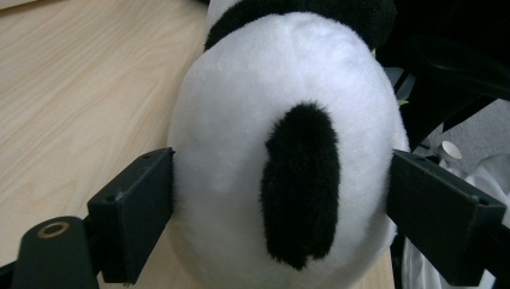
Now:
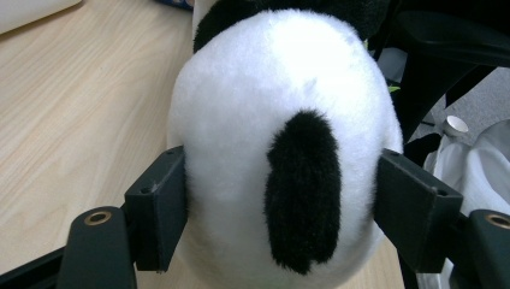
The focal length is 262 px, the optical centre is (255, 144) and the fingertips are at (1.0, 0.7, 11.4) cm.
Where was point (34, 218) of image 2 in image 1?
[42, 191]
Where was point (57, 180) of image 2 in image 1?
[68, 155]
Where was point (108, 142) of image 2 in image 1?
[122, 125]
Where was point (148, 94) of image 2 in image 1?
[165, 82]
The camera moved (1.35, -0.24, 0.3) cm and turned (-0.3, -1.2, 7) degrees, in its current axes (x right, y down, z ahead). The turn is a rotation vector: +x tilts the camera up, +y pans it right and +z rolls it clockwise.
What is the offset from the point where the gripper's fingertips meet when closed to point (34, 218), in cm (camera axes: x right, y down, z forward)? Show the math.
Same point in image 1: (42, 191)
Lens distortion: small
With the camera's turn undone = (42, 191) rotated by (0.3, 1.2, -7) degrees = (58, 214)
Parallax in x = 58 − 34 = 24 px
Pixels from centre = 58 − 255 = -197 px
Depth = (focal length × move right − pixels from centre × move ahead) / parallax = (262 × 1.35 − (-197) × 0.3) / 24 = (353.7 − (-59.1)) / 24 = 412.8 / 24 = 17.2 cm
Right of the camera ≈ -14.7 cm
Down from the camera ≈ 4.9 cm
From the fingertips = (right, down, depth) − fingertips = (-14.7, 4.9, 17.2) − (1.0, 0.7, 11.4) = (-15.7, 4.2, 5.8) cm
Is that point where the fingertips would close? no
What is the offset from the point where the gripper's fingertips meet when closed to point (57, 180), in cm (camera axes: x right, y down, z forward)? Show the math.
Same point in image 1: (68, 155)
Lens distortion: small
With the camera's turn undone = (68, 155) rotated by (0.3, 1.2, -7) degrees = (79, 176)
Parallax in x = 79 − 57 = 22 px
Pixels from centre = 79 − 255 = -176 px
Depth = (focal length × move right − pixels from centre × move ahead) / parallax = (262 × 1.35 − (-176) × 0.3) / 22 = (353.7 − (-52.8)) / 22 = 406.5 / 22 = 18.5 cm
Right of the camera = (x − centre x) × depth / focal length = (57 − 255) × 18.5 / 262 = -14.0 cm
Down from the camera = (y − centre y) × depth / focal length = (180 − 144) × 18.5 / 262 = 2.5 cm
From the fingertips = (right, down, depth) − fingertips = (-14.0, 2.5, 18.5) − (1.0, 0.7, 11.4) = (-15.0, 1.8, 7.1) cm
Is that point where the fingertips would close? no
